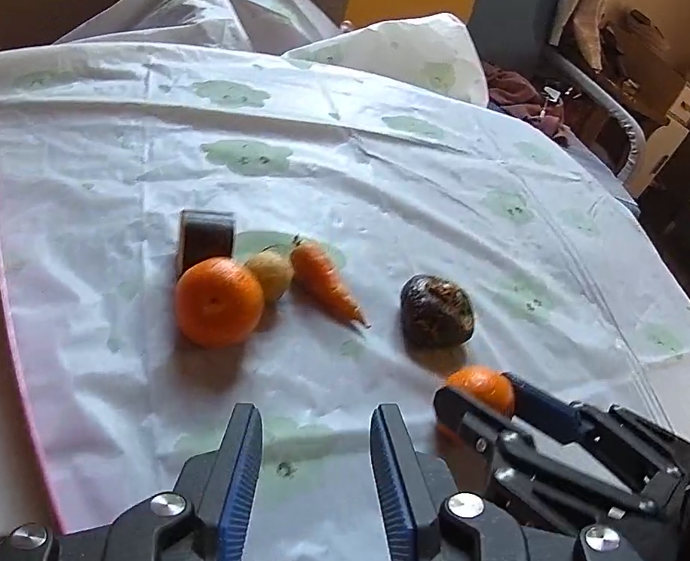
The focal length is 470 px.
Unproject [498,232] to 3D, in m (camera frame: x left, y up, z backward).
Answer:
(-0.128, 0.040, -0.373)

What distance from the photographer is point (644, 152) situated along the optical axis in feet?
3.712

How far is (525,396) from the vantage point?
215mm

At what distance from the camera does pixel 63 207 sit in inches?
9.22

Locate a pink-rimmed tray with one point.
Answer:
(1, 250)

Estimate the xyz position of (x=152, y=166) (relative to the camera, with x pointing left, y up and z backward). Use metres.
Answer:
(0.126, 0.077, -0.282)

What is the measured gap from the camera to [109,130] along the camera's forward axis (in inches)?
11.34

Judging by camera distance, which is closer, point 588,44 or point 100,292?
point 100,292

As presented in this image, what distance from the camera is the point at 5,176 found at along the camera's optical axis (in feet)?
0.758

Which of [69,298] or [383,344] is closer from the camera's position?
[69,298]

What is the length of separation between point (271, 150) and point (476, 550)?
1.027 ft

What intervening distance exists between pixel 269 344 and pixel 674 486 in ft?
0.644

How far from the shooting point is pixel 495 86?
1195 mm

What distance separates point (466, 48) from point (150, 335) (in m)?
0.668

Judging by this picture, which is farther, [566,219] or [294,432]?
[566,219]

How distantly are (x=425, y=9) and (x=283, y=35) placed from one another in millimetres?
560

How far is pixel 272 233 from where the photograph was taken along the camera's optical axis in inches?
10.99

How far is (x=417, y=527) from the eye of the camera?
0.075 meters
